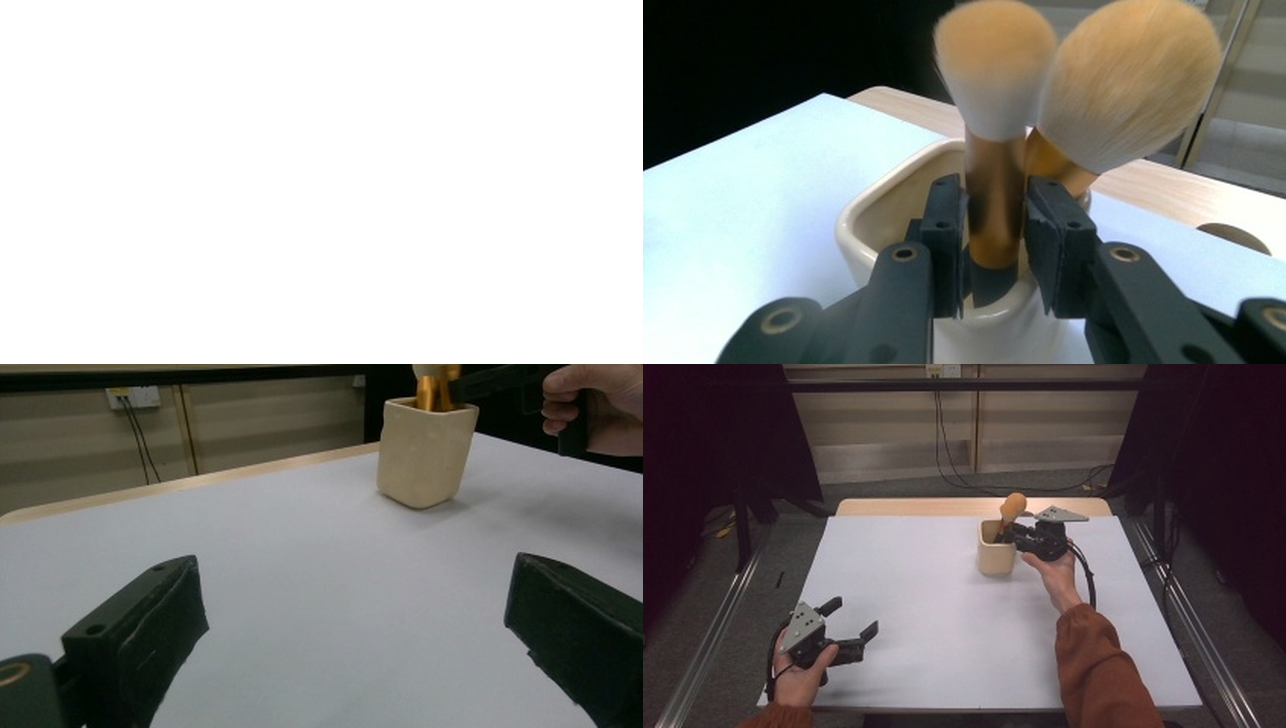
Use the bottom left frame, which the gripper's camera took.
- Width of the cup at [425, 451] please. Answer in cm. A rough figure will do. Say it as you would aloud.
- Ten centimetres.
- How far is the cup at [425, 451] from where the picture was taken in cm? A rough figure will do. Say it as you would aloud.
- Thirty-four centimetres.
